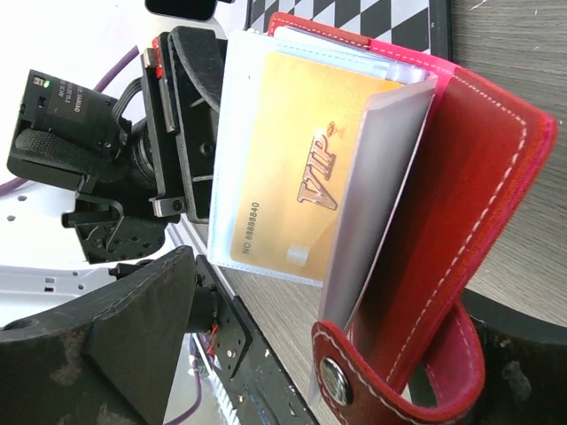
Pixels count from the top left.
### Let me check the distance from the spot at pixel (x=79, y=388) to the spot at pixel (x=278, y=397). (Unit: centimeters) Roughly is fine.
Just about 37 cm.

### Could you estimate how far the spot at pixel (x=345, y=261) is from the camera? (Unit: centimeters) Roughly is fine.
9 cm or so.

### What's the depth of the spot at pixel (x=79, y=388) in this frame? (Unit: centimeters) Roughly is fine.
About 7 cm.

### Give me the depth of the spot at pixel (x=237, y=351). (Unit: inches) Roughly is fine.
It's about 19 in away.

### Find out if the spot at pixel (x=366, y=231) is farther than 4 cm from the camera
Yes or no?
Yes.

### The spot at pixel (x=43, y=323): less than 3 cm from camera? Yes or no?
No.

